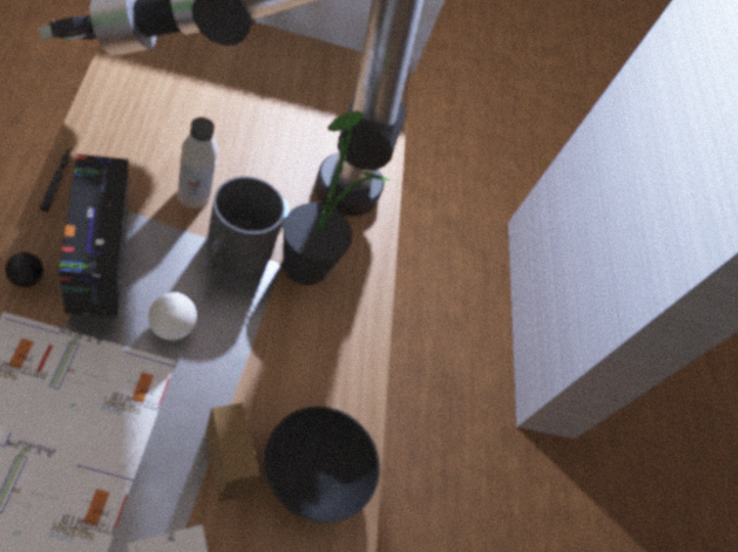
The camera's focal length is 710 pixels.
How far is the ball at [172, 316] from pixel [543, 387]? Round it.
117cm
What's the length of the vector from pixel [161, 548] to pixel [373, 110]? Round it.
56cm
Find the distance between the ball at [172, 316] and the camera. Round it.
81cm
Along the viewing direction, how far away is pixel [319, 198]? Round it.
104cm
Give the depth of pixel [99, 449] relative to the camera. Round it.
76cm
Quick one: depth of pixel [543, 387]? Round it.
175cm
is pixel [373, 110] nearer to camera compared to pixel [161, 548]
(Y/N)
N
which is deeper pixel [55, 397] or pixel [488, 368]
pixel [488, 368]
